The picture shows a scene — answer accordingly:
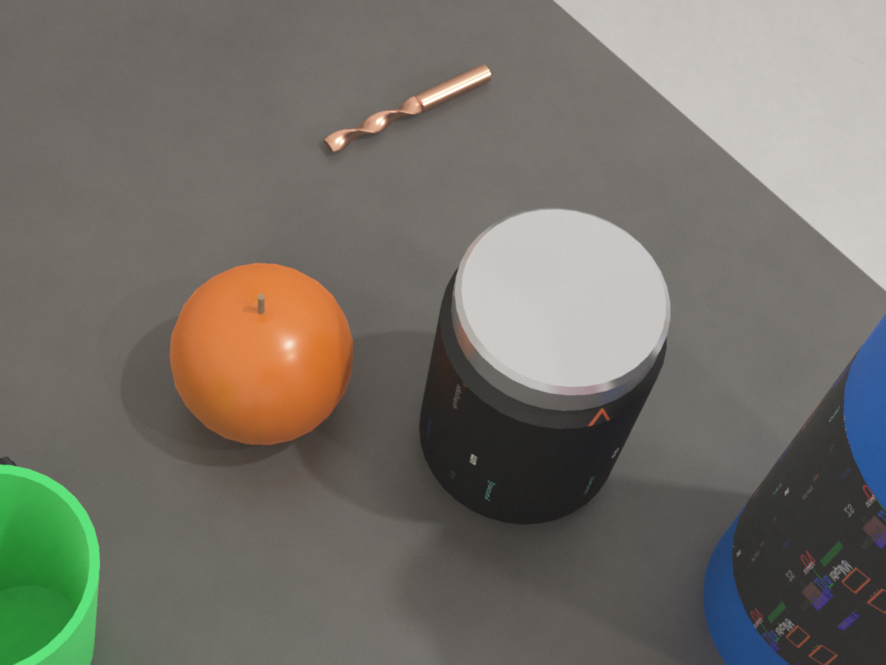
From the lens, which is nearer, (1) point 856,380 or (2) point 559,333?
(1) point 856,380

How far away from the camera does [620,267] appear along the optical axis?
474 millimetres

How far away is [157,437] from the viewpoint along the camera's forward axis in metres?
0.546

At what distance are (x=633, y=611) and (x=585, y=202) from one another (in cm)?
18.6

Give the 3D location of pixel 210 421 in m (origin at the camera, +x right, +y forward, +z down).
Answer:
(-0.085, 0.516, 0.033)

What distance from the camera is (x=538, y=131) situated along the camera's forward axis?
2.096ft

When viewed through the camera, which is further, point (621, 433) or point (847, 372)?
point (621, 433)

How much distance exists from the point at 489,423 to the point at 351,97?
220 millimetres

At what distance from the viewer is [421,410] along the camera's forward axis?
1.781 ft

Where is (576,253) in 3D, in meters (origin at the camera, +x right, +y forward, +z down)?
(0.045, 0.475, -0.027)

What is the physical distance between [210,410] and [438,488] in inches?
3.78

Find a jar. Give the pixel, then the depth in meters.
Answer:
(541, 363), 0.453 meters

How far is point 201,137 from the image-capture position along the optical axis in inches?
24.36

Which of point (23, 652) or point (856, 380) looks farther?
point (23, 652)

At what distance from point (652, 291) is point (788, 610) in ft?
0.374

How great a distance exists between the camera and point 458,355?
47.1cm

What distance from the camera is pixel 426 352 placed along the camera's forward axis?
1.891 feet

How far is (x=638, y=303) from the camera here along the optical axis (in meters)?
0.468
